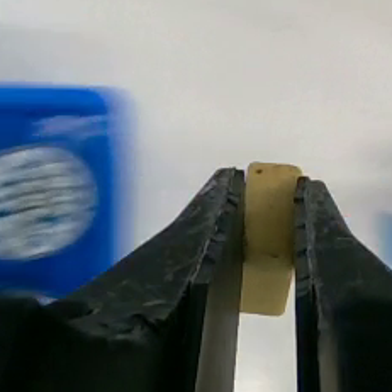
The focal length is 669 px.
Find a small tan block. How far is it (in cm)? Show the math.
Location: (272, 248)
Opposite edges: (260, 314), (275, 164)
Apparent size = √((275 - 260)² + (314 - 164)²) = 151 px
Physical size ≈ 3.3 cm
Depth = focal length × physical size / apparent size = 669 × 3.3 / 151 = 14.6 cm
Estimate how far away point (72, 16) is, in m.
0.441
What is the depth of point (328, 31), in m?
0.541
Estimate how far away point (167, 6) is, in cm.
47.4
